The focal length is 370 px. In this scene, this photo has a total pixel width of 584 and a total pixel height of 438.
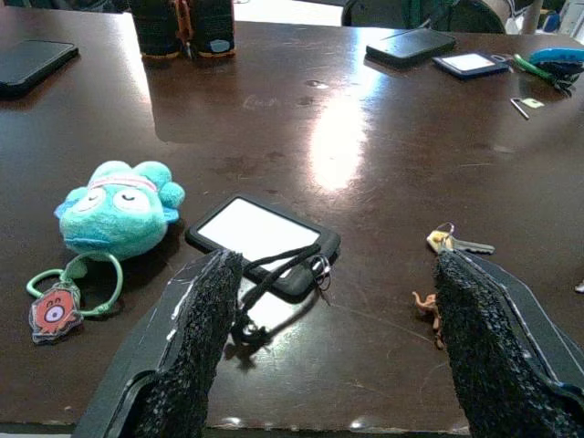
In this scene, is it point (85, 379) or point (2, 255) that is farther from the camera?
point (2, 255)

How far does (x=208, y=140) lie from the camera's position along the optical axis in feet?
1.28

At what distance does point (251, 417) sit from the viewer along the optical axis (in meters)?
0.19

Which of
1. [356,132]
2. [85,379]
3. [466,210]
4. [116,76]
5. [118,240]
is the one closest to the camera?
[85,379]

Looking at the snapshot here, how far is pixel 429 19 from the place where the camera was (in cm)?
86.0

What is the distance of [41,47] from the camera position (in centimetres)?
53.1

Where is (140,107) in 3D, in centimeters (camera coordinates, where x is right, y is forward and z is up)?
(-18.6, 44.1, 12.9)

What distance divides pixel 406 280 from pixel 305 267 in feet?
0.24

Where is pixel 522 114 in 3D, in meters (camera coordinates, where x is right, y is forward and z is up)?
(0.285, 0.466, 0.127)

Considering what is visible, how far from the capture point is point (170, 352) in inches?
2.72

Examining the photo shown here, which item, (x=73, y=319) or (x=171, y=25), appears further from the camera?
(x=171, y=25)

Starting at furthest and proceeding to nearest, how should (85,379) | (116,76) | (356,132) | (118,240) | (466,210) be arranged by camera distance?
1. (116,76)
2. (356,132)
3. (466,210)
4. (118,240)
5. (85,379)

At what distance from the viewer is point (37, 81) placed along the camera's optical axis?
0.47 meters

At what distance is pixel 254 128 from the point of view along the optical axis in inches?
16.32

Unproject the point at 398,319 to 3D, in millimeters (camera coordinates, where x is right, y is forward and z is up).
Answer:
(65, 236, -67)

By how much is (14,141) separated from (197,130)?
0.592 ft

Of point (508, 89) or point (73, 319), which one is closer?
point (73, 319)

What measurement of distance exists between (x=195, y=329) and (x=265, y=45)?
24.67 inches

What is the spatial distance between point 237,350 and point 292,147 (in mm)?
229

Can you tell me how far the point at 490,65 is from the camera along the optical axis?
571 mm

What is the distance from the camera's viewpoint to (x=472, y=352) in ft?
0.27

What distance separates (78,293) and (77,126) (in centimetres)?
24.3

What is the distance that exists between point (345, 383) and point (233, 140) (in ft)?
0.90
